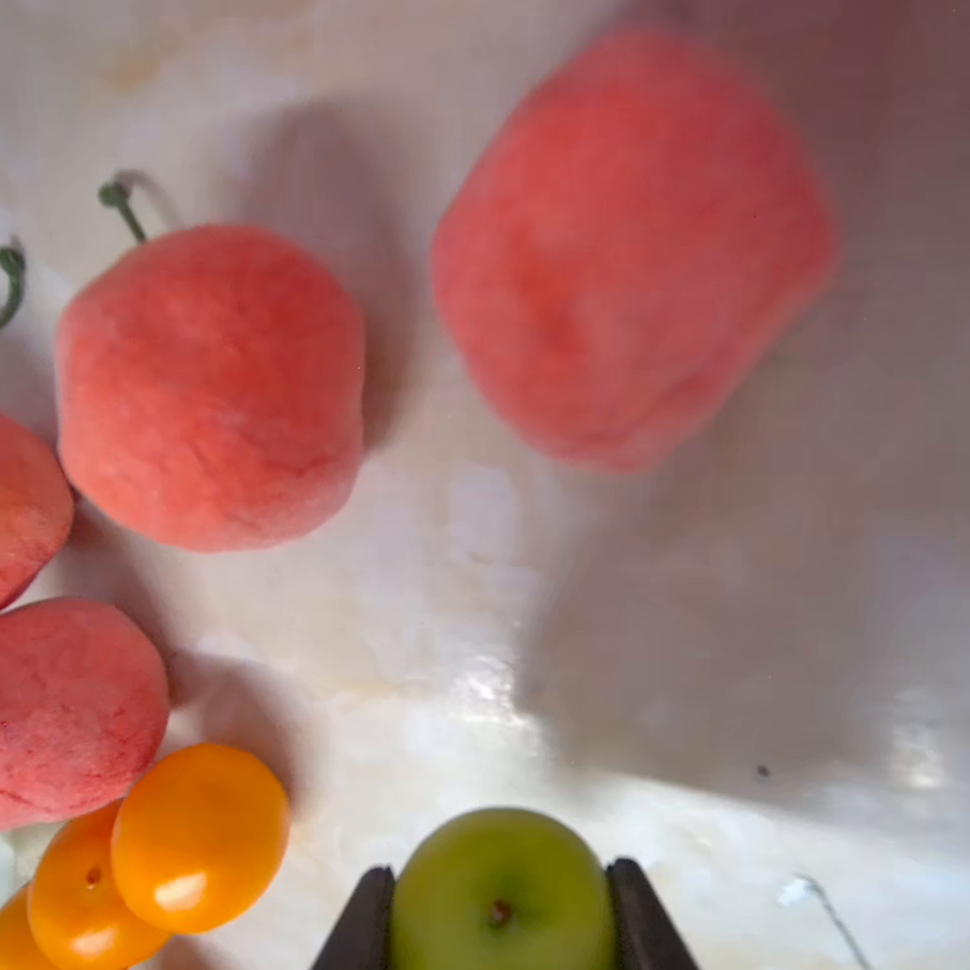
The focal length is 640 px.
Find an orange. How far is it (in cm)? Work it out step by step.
Location: (205, 815)
Edge pixels: (117, 817), (280, 859)
Size in the image = √((280 − 117)² + (859 − 817)²) = 168 px
True size ≈ 3.1 cm
Distance from the camera = focal length × true size / size in the image = 640 × 3.1 / 168 = 11.8 cm
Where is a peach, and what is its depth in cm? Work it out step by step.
Location: (46, 700)
Edge pixels: (6, 613), (79, 814)
Size in the image = √((79 − 6)² + (814 − 613)²) = 214 px
True size ≈ 3.8 cm
Distance from the camera = focal length × true size / size in the image = 640 × 3.8 / 214 = 11.4 cm
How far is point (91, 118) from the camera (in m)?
0.114
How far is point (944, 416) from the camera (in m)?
0.082
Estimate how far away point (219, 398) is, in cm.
7.6
